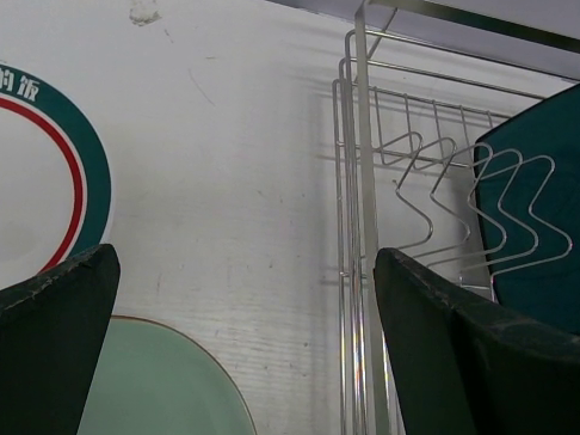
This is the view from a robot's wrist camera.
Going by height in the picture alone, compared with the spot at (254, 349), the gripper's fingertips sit higher.
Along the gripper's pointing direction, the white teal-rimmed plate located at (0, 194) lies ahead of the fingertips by 123mm.
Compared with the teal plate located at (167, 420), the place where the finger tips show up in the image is higher.
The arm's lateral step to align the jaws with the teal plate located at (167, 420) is 53mm left.
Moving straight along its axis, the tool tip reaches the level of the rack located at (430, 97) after 290mm.
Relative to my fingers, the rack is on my right.
